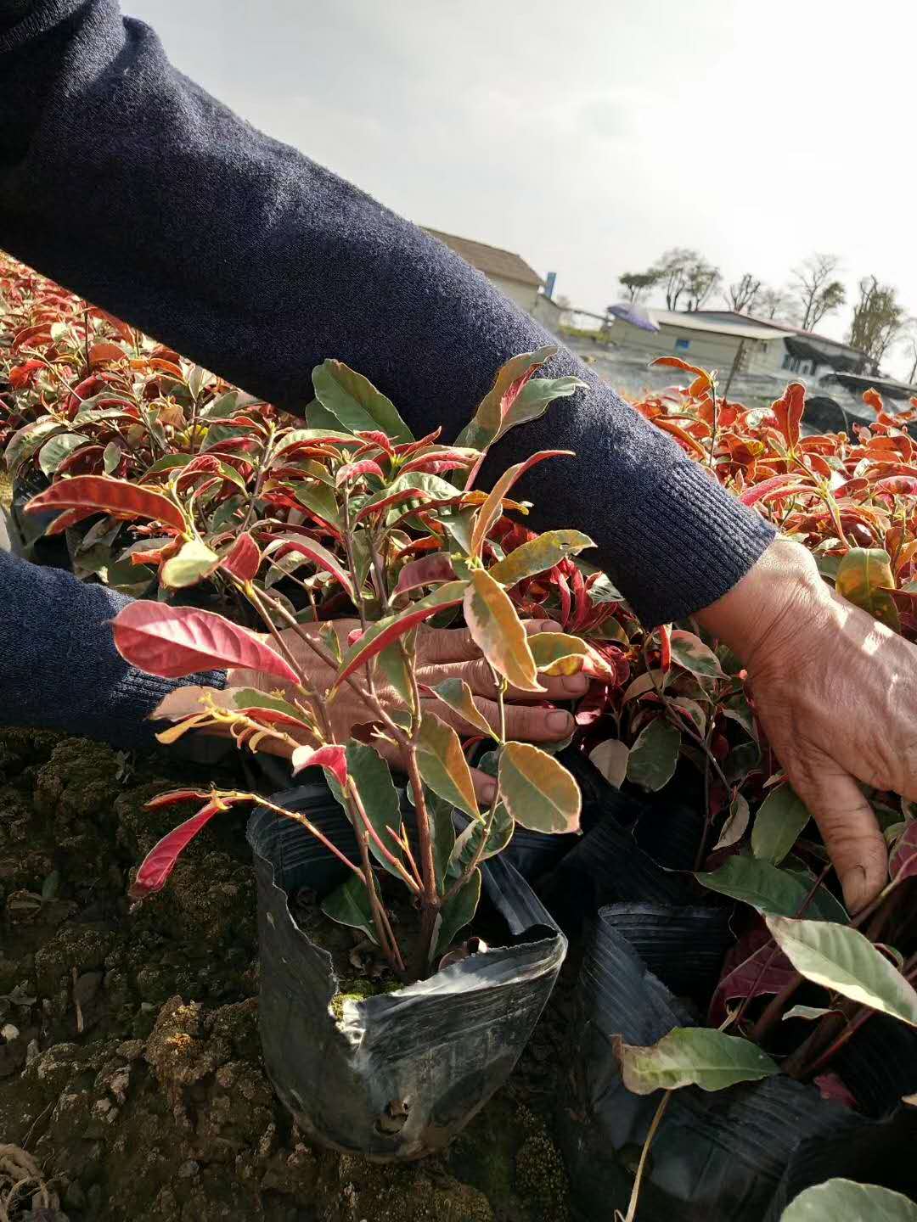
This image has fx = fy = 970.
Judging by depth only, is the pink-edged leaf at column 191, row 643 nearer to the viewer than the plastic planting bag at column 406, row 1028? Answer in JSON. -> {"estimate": true}
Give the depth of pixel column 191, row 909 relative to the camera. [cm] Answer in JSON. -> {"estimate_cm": 64.3}
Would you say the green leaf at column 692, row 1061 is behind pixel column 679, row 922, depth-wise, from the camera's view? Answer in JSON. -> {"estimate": false}
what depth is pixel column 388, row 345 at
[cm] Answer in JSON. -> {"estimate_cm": 62.3}
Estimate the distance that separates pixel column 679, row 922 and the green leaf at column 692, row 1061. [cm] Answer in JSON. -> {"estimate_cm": 10.0}
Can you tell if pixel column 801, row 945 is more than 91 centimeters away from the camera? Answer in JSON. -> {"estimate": false}
